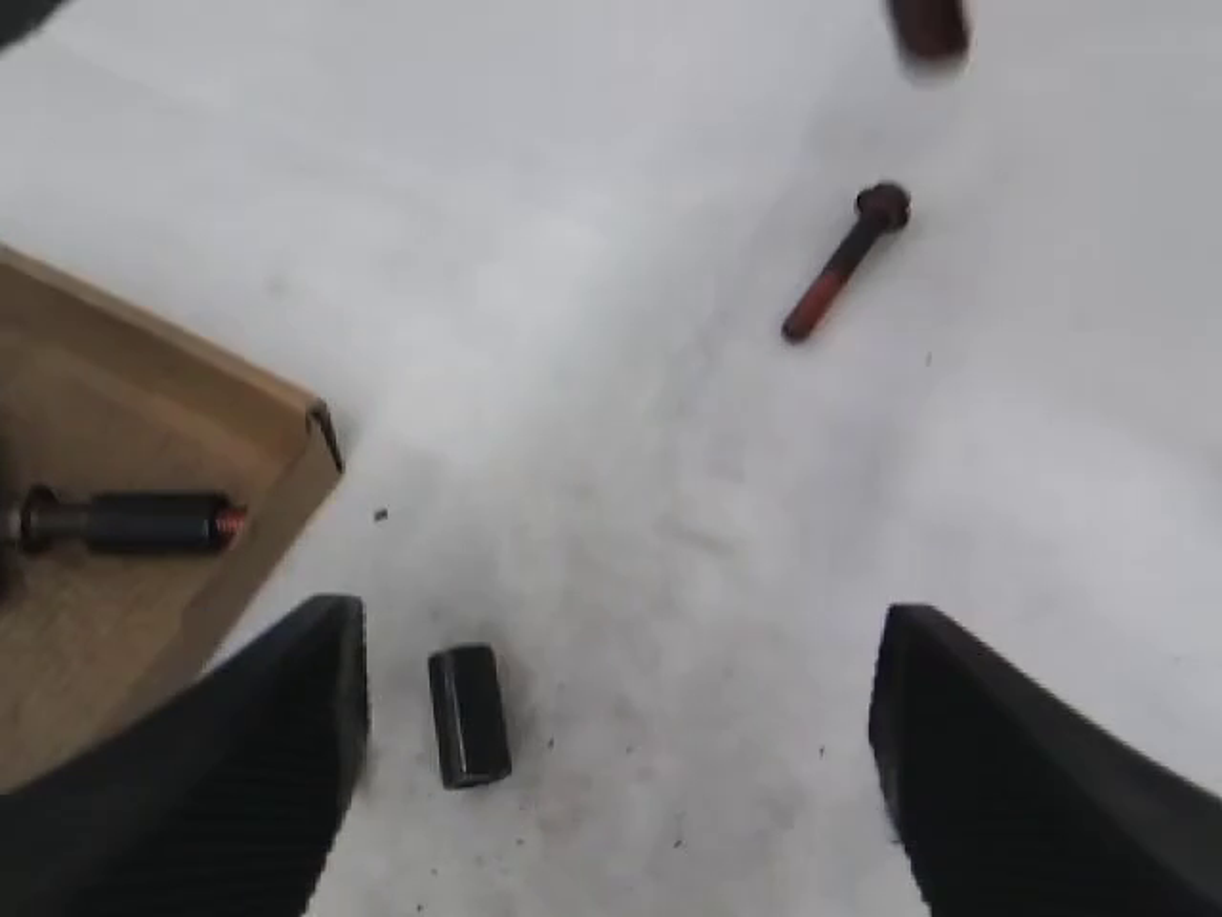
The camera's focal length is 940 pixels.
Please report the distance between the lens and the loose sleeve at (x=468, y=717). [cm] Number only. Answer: 23.2
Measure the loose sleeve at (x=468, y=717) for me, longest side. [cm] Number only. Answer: 3.4
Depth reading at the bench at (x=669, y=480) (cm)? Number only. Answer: 28.7
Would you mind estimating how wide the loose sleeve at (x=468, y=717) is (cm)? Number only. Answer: 1.7
